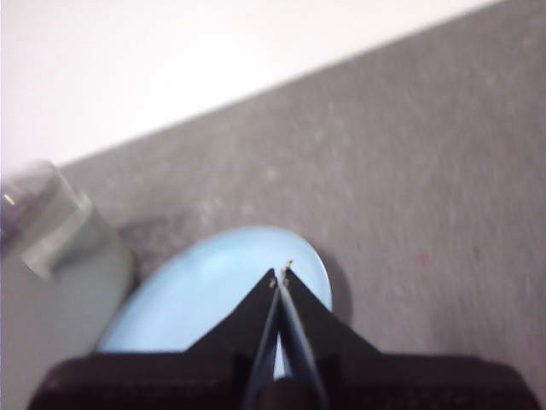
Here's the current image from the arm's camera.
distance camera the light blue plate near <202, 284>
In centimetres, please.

approx. 36.8 centimetres

